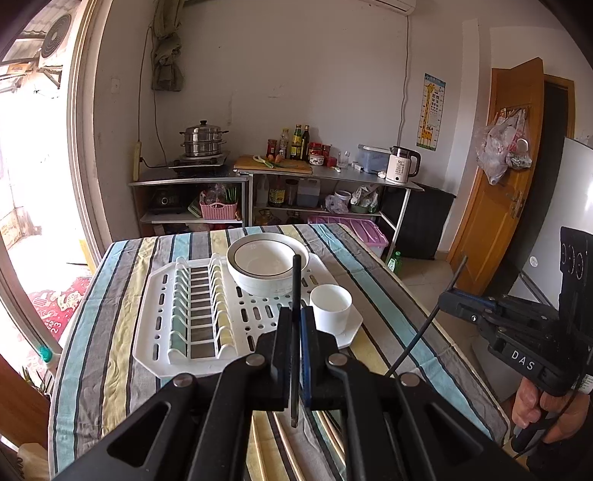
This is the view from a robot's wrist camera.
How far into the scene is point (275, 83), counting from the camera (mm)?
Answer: 1365
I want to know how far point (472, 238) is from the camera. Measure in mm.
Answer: 1597
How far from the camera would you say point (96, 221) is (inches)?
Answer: 35.1
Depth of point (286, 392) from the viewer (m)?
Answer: 0.067
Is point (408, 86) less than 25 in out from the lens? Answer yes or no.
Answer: No
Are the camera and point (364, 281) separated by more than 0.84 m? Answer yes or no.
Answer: No
